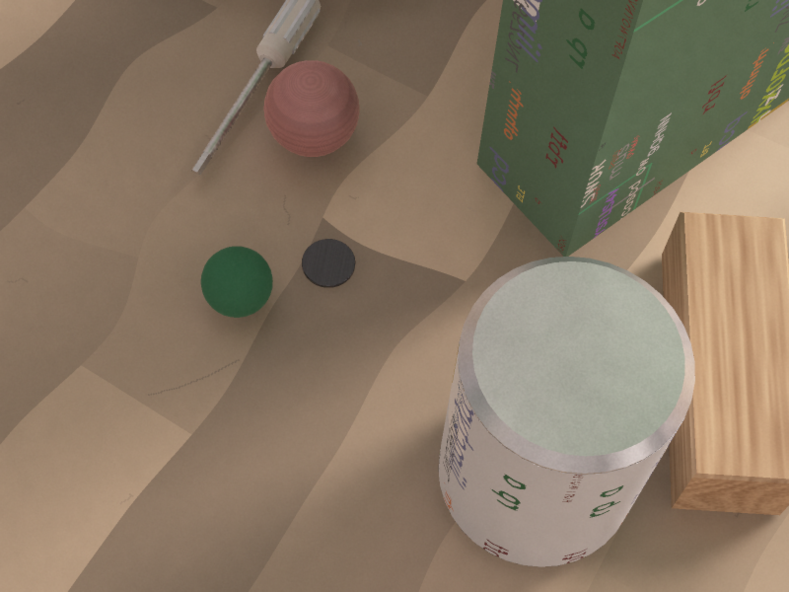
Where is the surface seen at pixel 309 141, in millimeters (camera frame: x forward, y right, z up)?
(554, -35, 63)

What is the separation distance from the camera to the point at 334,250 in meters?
0.557

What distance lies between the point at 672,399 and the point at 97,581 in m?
0.221

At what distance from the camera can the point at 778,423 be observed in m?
0.490

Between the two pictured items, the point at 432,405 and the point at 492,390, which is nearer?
the point at 492,390

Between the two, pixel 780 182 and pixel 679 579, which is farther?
pixel 780 182

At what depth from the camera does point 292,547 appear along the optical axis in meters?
0.502

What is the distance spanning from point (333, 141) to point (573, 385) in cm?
18.6

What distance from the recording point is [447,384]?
534 mm

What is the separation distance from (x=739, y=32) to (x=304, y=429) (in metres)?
0.219

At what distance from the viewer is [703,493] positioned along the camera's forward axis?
496 millimetres

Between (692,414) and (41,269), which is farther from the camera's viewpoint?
(41,269)

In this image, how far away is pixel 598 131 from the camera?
0.480 m

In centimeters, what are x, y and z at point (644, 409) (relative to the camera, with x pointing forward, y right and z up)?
(41.2, 7.6, -3.5)

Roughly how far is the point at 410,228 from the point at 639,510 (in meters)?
0.148

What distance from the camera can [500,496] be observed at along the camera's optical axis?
44.6cm

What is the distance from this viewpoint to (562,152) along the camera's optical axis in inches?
20.10
